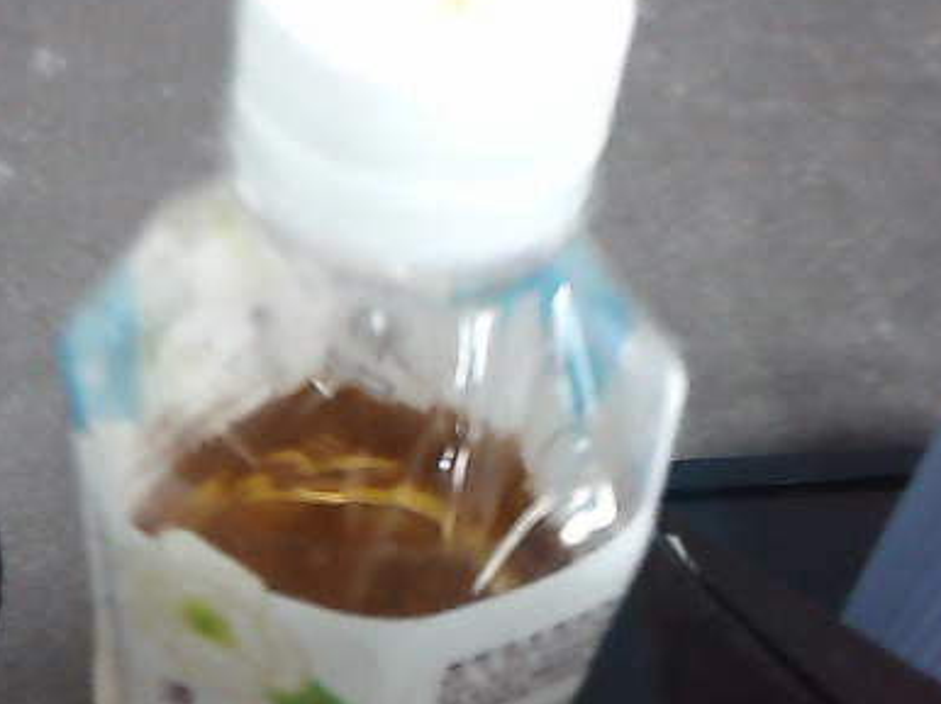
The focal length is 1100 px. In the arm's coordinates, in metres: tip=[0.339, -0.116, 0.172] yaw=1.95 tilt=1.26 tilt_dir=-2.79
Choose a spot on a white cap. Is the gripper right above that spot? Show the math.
White cap: pixel (432, 15)
Going straight down, the gripper lands at: (327, 544)
Gap right in the image ≈ 0.008 m
Gap up in the image ≈ 0.038 m
Image right, in the arm's axes = (cos(yaw), sin(yaw)) = (cos(1.95), sin(1.95)) = (-0.370, 0.929)
Image up, in the arm's axes = (-sin(yaw), cos(yaw)) = (-0.929, -0.370)
Move = gap right · image right + gap up · image up = 0.008 · (-0.370, 0.929) + 0.038 · (-0.929, -0.370) = (-0.038, -0.007) m
Goal = tip + move = (0.339, -0.116) + (-0.038, -0.007) = (0.301, -0.123) m
Distance to move = √((-0.038)² + (-0.007)²) = 0.039 m
Lined up (within 0.02 m)? 0.039 ≥ 0.02, so no
